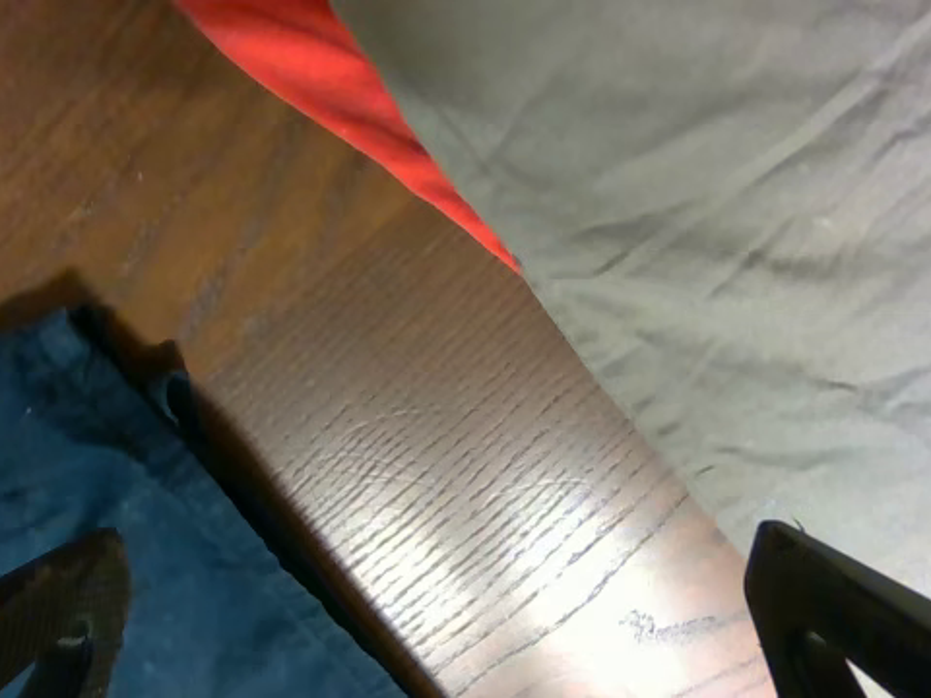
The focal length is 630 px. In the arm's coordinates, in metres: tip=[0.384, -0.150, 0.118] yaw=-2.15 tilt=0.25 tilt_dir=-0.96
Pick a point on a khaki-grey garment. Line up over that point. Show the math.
Khaki-grey garment: pixel (755, 171)
Spot straight below the gripper: (400, 376)
Gap right in the picture ≈ 0.109 m
Gap up in the picture ≈ 0.069 m
Picture right, in the arm's axes = (cos(yaw), sin(yaw)) = (cos(-2.15), sin(-2.15)) = (-0.547, -0.837)
Picture up, in the arm's axes = (-sin(yaw), cos(yaw)) = (0.837, -0.547)
Move = gap right × picture right + gap up × picture up = 0.109 × (-0.547, -0.837) + 0.069 × (0.837, -0.547) = (-0.002, -0.129) m
Target = tip + move = (0.384, -0.150) + (-0.002, -0.129) = (0.382, -0.279) m
Length of the move = √((-0.002)² + (-0.129)²) = 0.129 m
Already lined up (within 0.02 m)? 0.129 ≥ 0.02, so no
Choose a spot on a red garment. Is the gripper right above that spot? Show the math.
Red garment: pixel (280, 37)
Spot straight below the gripper: (400, 376)
Gap right in the picture ≈ -0.034 m
Gap up in the picture ≈ 0.105 m
Picture right, in the arm's axes = (cos(yaw), sin(yaw)) = (cos(-2.15), sin(-2.15)) = (-0.547, -0.837)
Picture up, in the arm's axes = (-sin(yaw), cos(yaw)) = (0.837, -0.547)
Move = gap right × picture right + gap up × picture up = -0.034 × (-0.547, -0.837) + 0.105 × (0.837, -0.547) = (0.106, -0.029) m
Target = tip + move = (0.384, -0.150) + (0.106, -0.029) = (0.490, -0.179) m
Length of the move = √(0.106² + (-0.029)²) = 0.110 m
Lined up (within 0.02 m)? 0.110 ≥ 0.02, so no
